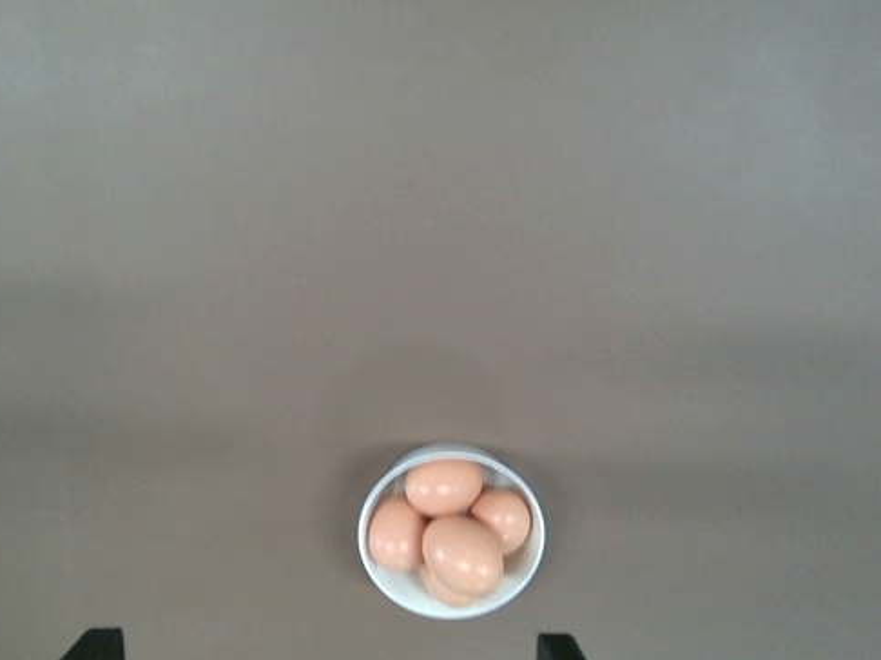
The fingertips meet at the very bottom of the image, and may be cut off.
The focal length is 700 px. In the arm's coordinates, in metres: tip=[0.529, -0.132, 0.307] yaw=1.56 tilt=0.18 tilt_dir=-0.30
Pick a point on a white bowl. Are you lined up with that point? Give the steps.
White bowl: pixel (401, 588)
Where the gripper would land: (386, 350)
Gap right in the picture ≈ 0.011 m
Gap up in the picture ≈ -0.152 m
Picture right, in the arm's axes = (cos(yaw), sin(yaw)) = (cos(1.56), sin(1.56)) = (0.011, 1.000)
Picture up, in the arm's axes = (-sin(yaw), cos(yaw)) = (-1.000, 0.011)
Move = gap right × picture right + gap up × picture up = 0.011 × (0.011, 1.000) + (-0.152) × (-1.000, 0.011) = (0.152, 0.009) m
New position = tip + move = (0.529, -0.132) + (0.152, 0.009) = (0.681, -0.123) m
Length of the move = √(0.152² + 0.009²) = 0.152 m
Lined up (within 0.02 m)? 0.152 ≥ 0.02, so no
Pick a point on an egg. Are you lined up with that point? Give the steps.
Egg: pixel (461, 548)
Where the gripper would land: (386, 350)
Gap right in the picture ≈ 0.046 m
Gap up in the picture ≈ -0.106 m
Picture right, in the arm's axes = (cos(yaw), sin(yaw)) = (cos(1.56), sin(1.56)) = (0.011, 1.000)
Picture up, in the arm's axes = (-sin(yaw), cos(yaw)) = (-1.000, 0.011)
Move = gap right × picture right + gap up × picture up = 0.046 × (0.011, 1.000) + (-0.106) × (-1.000, 0.011) = (0.107, 0.045) m
New position = tip + move = (0.529, -0.132) + (0.107, 0.045) = (0.636, -0.087) m
Length of the move = √(0.107² + 0.045²) = 0.116 m
Lined up (within 0.02 m)? 0.116 ≥ 0.02, so no
